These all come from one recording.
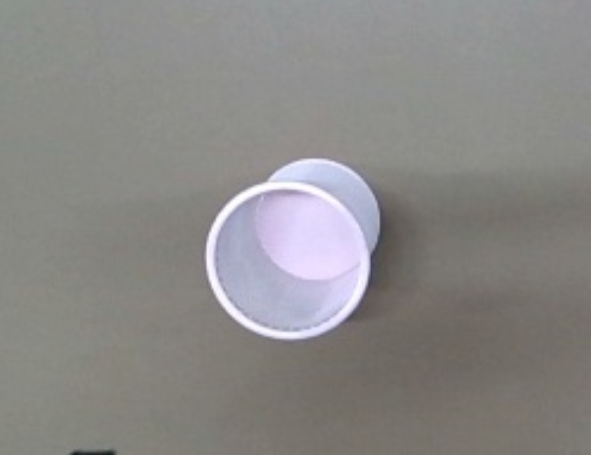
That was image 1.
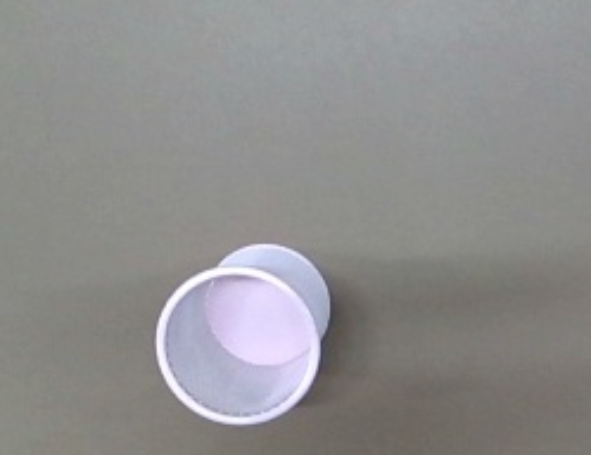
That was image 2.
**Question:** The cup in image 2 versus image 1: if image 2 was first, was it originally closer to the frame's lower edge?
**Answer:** yes

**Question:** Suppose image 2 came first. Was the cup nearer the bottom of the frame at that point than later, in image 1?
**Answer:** yes

